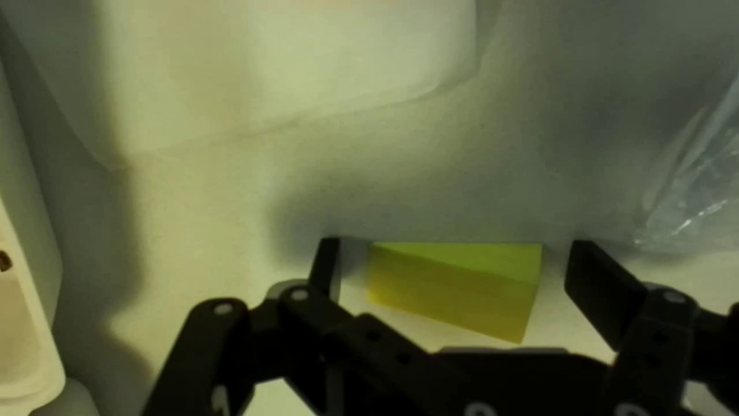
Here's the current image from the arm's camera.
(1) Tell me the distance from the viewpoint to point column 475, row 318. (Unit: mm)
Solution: about 155 mm
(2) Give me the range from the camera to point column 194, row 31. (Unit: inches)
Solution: about 4.7 in
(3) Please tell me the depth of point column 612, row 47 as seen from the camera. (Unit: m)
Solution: about 0.123 m
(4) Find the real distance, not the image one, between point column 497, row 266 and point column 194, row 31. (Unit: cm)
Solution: about 12.1 cm
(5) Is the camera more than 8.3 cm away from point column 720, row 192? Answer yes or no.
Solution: yes
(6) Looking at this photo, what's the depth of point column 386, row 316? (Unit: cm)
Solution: about 17.8 cm
